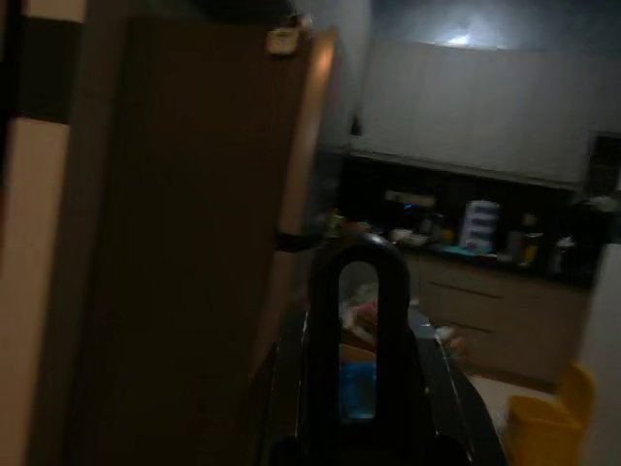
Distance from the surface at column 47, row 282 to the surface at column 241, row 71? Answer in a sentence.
I'd say 26.1 inches.

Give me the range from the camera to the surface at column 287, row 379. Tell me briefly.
Maybe 2.9 inches.

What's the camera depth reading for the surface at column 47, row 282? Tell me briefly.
Depth: 35.4 inches.

